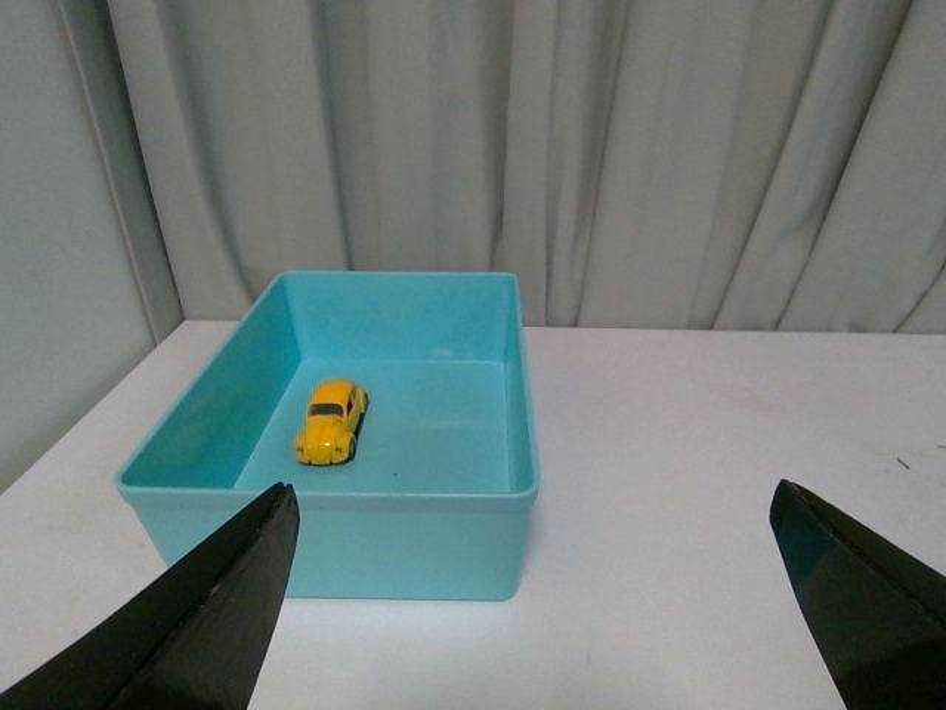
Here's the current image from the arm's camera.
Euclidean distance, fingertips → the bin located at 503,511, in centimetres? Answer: Around 21.8 cm.
